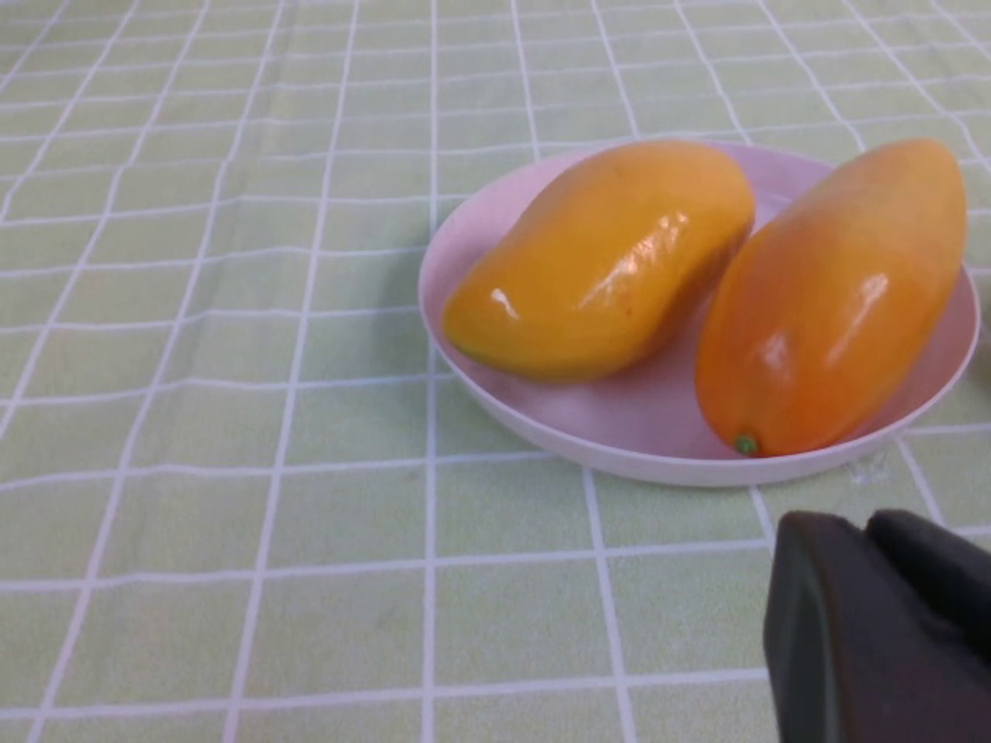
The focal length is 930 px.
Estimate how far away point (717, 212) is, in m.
0.297
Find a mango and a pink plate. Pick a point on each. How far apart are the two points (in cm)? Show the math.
Mango: at (624, 243), depth ≈ 27.8 cm
Pink plate: at (635, 424), depth ≈ 29.0 cm
Difference in the image plane ≈ 5.5 cm
Depth difference = 29.0 - 27.8 = 1.2 cm
Total distance = √(difference in the image plane² + depth difference²) = √(5.5² + 1.2²) = 5.6 cm
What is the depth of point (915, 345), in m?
0.259
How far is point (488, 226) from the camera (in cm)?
35.8
